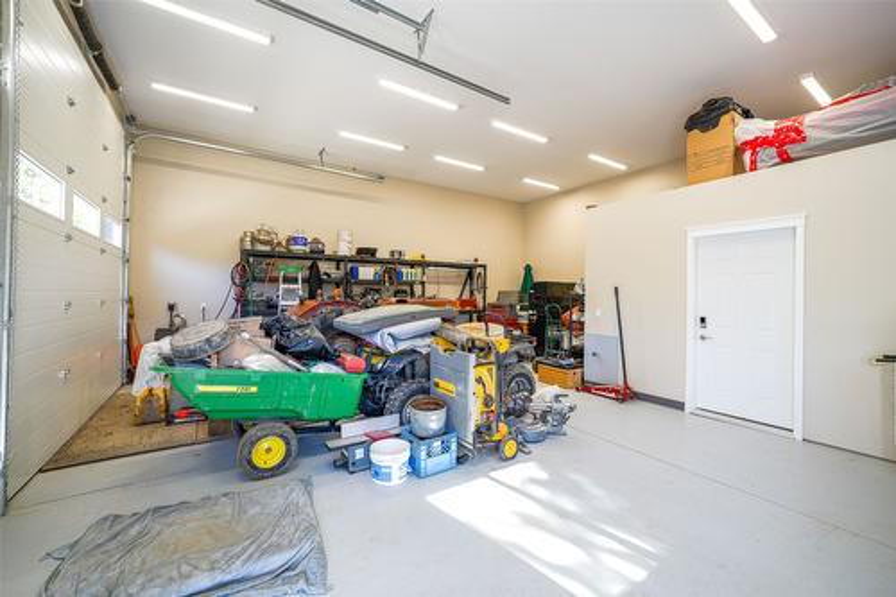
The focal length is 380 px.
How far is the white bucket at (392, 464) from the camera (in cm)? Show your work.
Edges: (389, 437), (389, 486)
True size ≈ 35.1 cm
Size in pixels = 486 - 437 = 49 px
Distance = focal length · true size / size in pixels = 380 · 35.1 / 49 = 272.2 cm
